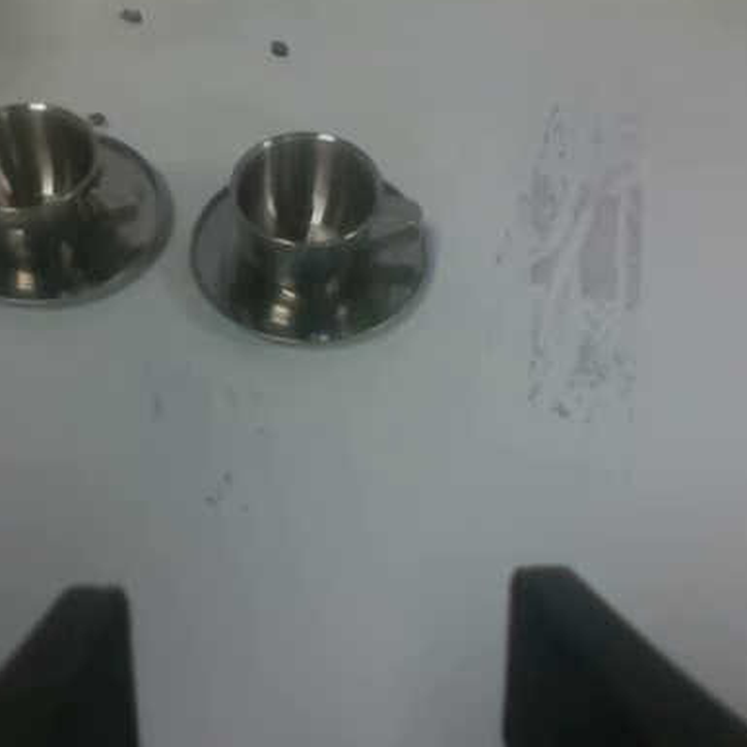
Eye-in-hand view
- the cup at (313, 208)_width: 0.06 m.
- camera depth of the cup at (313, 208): 0.45 m.
